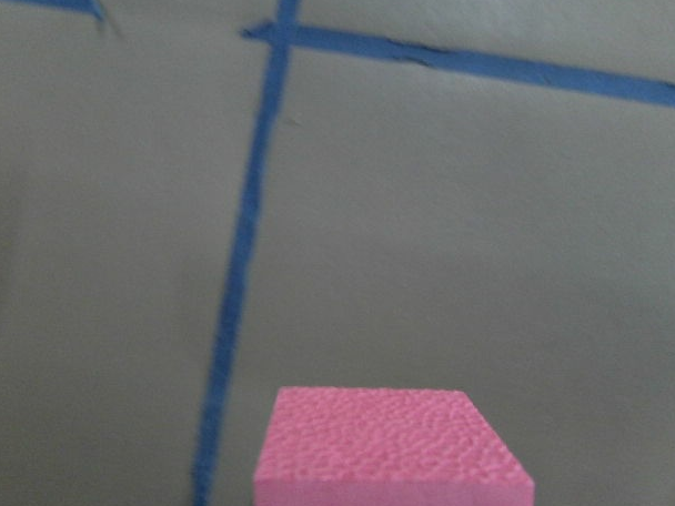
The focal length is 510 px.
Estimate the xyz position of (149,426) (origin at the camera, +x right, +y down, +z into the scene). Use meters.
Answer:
(-0.084, 0.077, 0.228)

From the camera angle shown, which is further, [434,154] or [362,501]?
[434,154]

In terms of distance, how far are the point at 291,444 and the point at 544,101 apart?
0.626 feet

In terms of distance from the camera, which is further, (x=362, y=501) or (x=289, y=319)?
(x=289, y=319)

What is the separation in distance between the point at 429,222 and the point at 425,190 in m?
0.014

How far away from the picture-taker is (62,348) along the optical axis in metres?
0.231

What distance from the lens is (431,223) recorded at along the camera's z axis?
22.2cm

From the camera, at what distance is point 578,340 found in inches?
8.55

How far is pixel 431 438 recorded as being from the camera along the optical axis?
90mm

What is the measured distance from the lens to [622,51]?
219 millimetres

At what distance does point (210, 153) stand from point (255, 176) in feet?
0.077

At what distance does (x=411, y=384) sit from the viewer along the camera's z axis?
8.68 inches

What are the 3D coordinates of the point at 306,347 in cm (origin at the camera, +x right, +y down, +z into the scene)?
(-1.3, 4.1, 22.4)

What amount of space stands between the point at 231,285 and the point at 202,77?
95mm

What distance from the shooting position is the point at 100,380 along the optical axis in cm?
23.0

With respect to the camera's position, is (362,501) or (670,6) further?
(670,6)

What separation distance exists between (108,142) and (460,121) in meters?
0.158

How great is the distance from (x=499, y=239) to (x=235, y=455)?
14.8 centimetres

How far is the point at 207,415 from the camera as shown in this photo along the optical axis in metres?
0.226

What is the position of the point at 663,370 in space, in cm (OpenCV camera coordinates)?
(13.6, 4.9, 21.5)

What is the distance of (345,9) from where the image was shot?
0.227 meters
